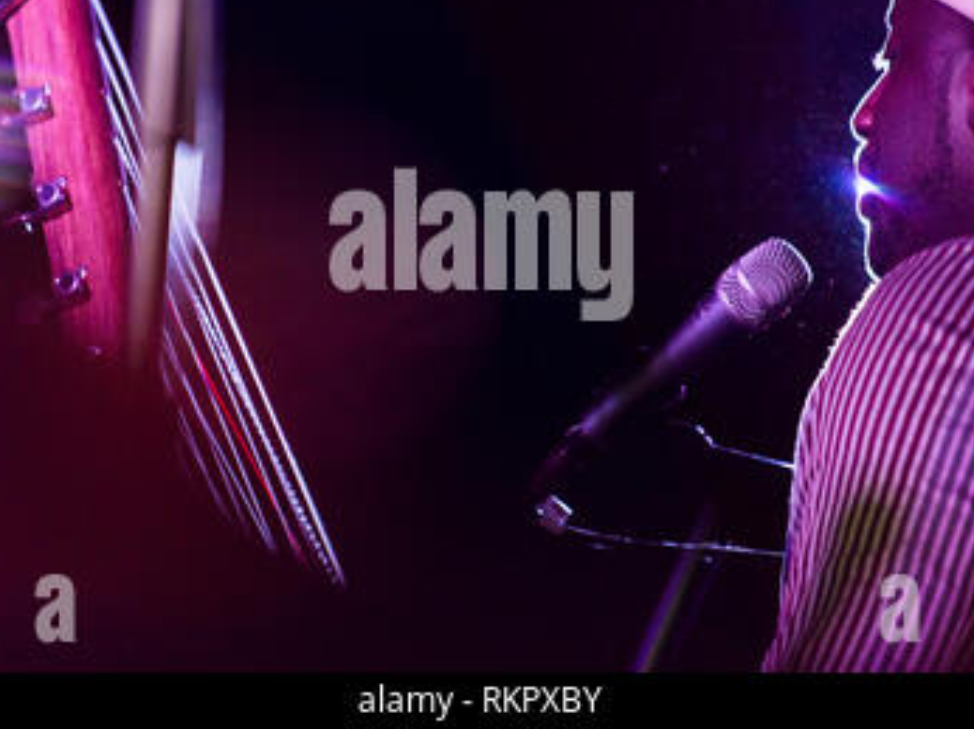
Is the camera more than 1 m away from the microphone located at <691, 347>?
Nope.
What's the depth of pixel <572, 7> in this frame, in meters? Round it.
1.04
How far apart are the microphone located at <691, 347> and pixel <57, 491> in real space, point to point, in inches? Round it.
14
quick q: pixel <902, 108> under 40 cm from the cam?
Nope.
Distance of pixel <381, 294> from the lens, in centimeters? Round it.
104
